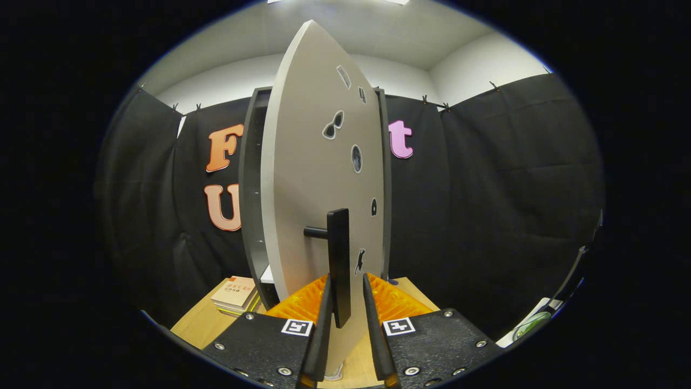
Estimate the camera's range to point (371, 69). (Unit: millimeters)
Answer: 1070 millimeters
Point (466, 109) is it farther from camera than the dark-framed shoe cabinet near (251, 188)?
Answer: Yes
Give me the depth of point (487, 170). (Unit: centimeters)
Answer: 81.2 centimeters
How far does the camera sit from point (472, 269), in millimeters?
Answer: 859 millimeters
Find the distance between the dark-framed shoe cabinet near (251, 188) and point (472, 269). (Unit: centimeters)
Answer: 126.5 centimeters
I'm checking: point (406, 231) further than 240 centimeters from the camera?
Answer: No
